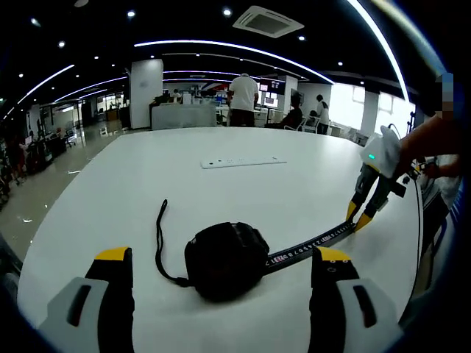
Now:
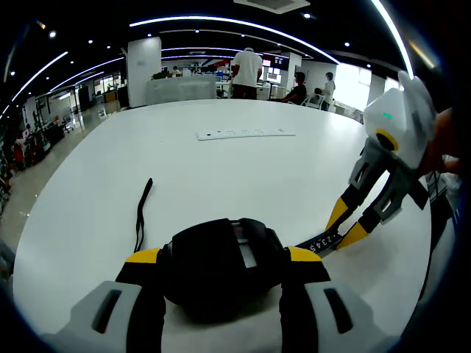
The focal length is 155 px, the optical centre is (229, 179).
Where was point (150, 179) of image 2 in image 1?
[165, 200]
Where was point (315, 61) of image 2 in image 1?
[310, 83]
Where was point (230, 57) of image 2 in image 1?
[228, 81]
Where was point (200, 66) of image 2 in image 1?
[200, 90]
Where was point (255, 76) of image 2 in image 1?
[251, 101]
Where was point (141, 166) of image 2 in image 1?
[155, 189]
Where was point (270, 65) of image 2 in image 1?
[267, 90]
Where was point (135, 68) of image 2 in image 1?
[138, 88]
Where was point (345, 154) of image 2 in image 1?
[334, 176]
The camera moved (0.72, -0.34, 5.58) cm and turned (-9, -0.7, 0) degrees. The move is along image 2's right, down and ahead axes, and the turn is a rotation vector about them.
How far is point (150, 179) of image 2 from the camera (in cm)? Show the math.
In image 1: (165, 200)
Lens distortion: too large to triangulate
Estimated depth ~ 21.3 cm
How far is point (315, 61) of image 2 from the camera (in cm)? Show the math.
In image 1: (310, 83)
Lens distortion: too large to triangulate
Estimated depth ~ 442.5 cm
